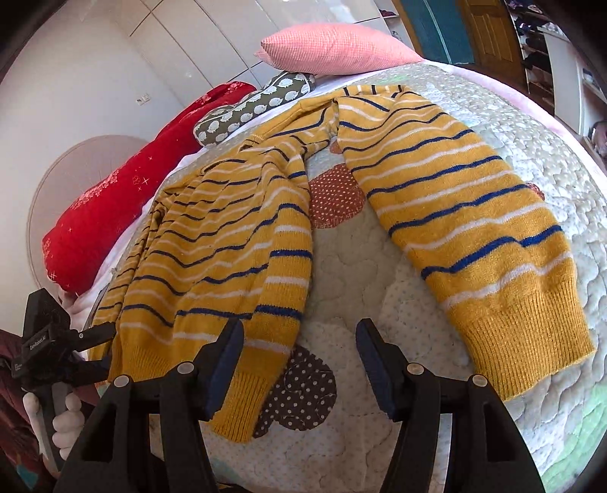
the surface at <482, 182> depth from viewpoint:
120 millimetres.
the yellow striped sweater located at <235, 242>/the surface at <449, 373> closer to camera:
The surface at <449, 373>.
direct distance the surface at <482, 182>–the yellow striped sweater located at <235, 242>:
213 millimetres.
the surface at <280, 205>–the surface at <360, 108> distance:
182 millimetres.
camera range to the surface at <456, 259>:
104 millimetres.
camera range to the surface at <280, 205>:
185 millimetres.
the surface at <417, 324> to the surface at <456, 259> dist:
40 millimetres.
